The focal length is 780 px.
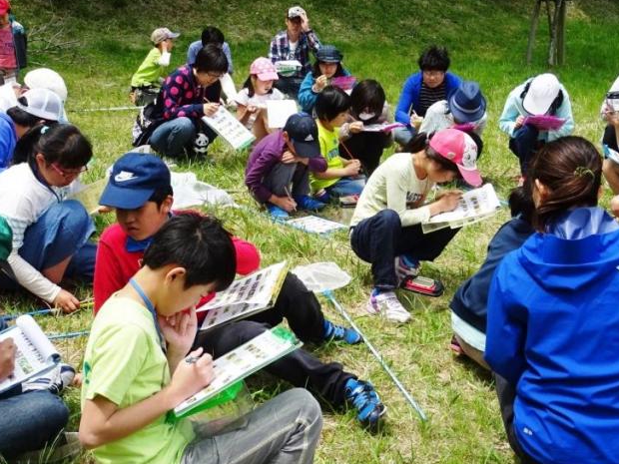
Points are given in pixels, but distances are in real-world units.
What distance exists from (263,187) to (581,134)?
3976 millimetres

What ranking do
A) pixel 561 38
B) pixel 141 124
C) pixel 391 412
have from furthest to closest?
1. pixel 561 38
2. pixel 141 124
3. pixel 391 412

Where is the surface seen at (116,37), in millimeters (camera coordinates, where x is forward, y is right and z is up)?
(12304, -3059, 3087)

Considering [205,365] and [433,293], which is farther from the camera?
[433,293]

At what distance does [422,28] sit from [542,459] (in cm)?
1348

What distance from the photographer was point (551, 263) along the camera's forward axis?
92.1 inches

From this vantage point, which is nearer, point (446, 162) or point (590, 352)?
point (590, 352)

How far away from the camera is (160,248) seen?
7.14 feet

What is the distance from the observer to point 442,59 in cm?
647

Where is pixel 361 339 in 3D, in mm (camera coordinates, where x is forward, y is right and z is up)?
(3657, 246, -501)

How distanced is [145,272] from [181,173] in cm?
365

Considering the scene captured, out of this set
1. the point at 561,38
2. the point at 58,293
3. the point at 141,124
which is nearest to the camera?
the point at 58,293

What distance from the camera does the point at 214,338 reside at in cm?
293

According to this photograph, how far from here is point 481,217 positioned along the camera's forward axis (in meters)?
3.78

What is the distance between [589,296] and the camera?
90.3 inches

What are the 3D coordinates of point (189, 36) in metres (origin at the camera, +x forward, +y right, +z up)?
(12.88, -2.00, 3.26)

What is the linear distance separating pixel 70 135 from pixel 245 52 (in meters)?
9.04

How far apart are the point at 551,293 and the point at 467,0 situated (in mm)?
15509

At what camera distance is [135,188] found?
9.19 ft

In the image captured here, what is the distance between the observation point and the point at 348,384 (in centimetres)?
306

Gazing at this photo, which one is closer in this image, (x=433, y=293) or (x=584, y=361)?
(x=584, y=361)

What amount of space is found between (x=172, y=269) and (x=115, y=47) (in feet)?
33.8

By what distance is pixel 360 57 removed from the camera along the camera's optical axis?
40.9 ft
